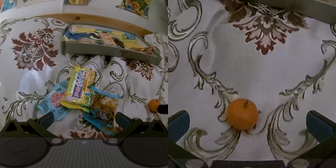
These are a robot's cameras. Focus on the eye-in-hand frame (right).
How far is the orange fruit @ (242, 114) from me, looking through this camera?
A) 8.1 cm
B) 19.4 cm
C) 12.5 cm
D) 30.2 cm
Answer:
B
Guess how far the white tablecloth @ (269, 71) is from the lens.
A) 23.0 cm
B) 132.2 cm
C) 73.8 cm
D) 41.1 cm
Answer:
A
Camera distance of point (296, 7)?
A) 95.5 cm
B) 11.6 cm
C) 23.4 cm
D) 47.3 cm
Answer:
C
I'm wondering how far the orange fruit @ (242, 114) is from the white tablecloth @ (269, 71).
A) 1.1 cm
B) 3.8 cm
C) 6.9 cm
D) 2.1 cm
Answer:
C
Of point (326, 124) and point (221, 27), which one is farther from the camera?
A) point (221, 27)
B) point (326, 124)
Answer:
A
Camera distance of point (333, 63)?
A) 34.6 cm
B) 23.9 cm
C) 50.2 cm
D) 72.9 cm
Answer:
B
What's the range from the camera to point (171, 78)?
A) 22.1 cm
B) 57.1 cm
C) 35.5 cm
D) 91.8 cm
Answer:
A
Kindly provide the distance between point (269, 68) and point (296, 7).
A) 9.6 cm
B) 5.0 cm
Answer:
A
